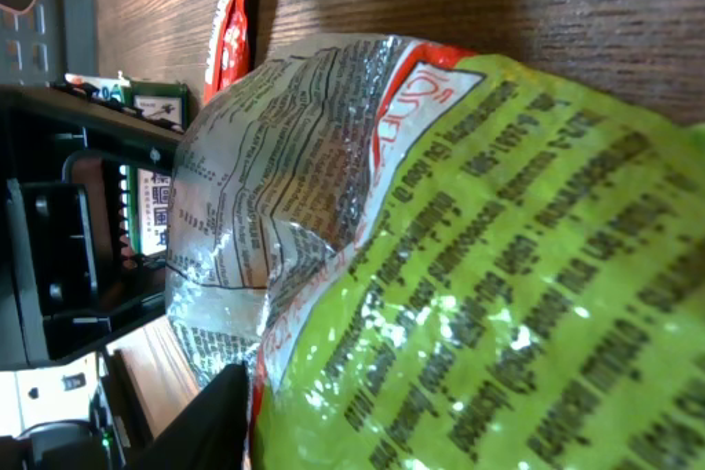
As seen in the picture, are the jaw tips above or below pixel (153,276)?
In the picture, the jaw tips are below pixel (153,276).
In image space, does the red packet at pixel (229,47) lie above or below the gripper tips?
In the image, the red packet at pixel (229,47) is above the gripper tips.
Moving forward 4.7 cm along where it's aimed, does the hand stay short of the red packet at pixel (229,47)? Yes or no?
yes
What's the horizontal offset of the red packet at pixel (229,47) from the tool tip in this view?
I'd say 31 mm to the left.
